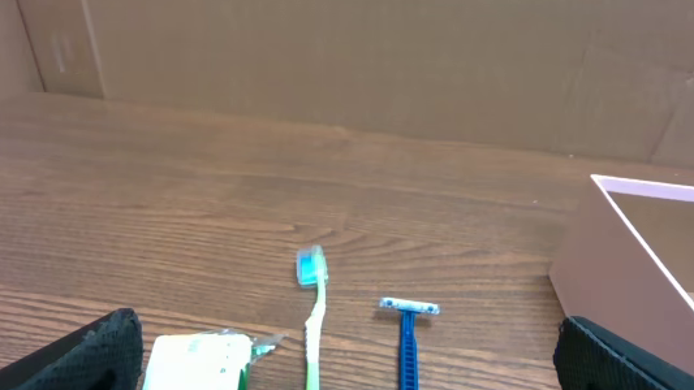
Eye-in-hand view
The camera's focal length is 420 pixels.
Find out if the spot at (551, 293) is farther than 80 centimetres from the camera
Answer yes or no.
No
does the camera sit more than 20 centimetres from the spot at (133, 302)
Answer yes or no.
Yes
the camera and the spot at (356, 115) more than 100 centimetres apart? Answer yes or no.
No
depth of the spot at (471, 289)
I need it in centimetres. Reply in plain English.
35.4 centimetres or so.
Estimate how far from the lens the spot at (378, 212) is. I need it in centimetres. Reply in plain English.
About 44.0 centimetres.
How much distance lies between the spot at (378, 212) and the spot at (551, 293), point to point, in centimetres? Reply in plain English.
Somewhere around 17.6 centimetres.
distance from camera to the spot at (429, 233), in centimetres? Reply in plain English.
Estimated at 41.5 centimetres.
